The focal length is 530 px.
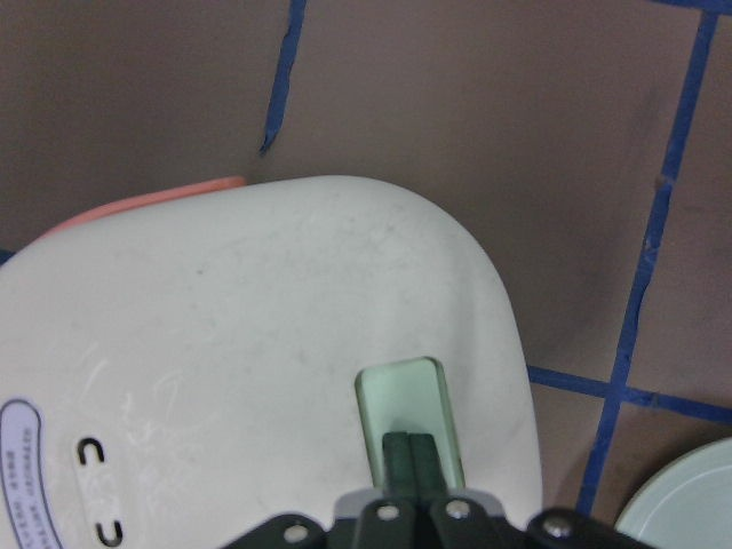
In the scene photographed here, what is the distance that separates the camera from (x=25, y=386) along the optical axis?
0.551 ft

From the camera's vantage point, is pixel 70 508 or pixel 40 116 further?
pixel 40 116

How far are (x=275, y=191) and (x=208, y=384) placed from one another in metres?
0.067

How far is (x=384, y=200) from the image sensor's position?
0.576 ft

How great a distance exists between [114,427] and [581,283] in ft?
0.887

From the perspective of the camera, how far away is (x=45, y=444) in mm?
167

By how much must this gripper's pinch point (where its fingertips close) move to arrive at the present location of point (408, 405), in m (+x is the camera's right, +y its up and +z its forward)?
(0.000, 0.018, 0.004)

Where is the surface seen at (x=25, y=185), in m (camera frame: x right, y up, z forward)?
(-0.228, 0.056, 0.345)

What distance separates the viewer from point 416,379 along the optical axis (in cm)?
16.5

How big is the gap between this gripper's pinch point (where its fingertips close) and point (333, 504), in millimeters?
26

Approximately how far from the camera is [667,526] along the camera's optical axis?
0.323 m

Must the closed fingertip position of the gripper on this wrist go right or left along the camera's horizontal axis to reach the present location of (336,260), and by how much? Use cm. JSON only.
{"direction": "left", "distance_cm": 2.2}

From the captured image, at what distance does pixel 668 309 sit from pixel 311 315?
25.7 centimetres

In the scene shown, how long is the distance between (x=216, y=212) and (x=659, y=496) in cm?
30.8

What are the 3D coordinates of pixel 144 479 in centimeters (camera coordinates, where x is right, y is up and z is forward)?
(-7.2, -6.6, 16.6)

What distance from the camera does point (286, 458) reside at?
16.6 cm

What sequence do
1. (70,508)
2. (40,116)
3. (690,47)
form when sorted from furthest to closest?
(40,116) → (690,47) → (70,508)

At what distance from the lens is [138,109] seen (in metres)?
0.338

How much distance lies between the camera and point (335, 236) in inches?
6.77

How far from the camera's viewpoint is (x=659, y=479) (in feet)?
1.026

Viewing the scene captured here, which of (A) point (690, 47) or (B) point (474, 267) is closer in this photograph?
(B) point (474, 267)

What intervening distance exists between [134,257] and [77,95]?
230 millimetres

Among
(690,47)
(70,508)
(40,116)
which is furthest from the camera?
(40,116)

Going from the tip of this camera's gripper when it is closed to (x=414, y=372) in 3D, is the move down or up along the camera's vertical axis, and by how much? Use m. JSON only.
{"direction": "up", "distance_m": 0.028}

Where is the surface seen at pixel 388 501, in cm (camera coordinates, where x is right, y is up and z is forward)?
(0.3, -5.1, 11.8)

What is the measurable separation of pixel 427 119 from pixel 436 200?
0.051 meters

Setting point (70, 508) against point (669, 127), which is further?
point (669, 127)
